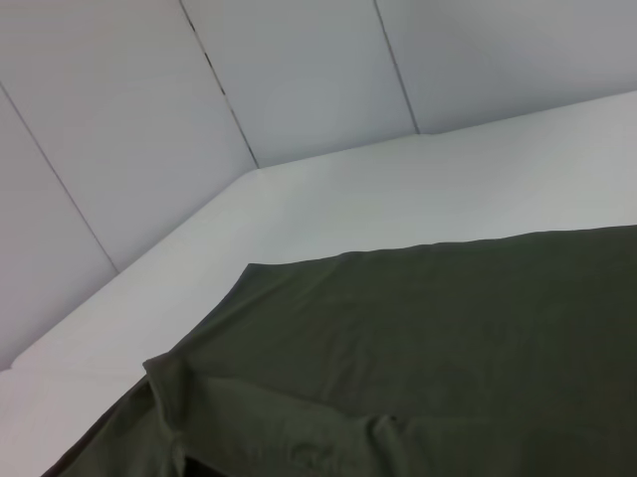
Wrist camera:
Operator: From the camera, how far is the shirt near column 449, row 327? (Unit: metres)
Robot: 0.496
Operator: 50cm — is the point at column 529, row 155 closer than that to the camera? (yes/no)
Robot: no
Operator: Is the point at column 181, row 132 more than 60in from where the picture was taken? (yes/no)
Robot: no
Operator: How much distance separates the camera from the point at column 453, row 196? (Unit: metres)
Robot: 0.728
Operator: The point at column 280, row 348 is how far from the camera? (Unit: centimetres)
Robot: 57.3
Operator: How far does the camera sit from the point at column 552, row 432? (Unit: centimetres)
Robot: 36.2
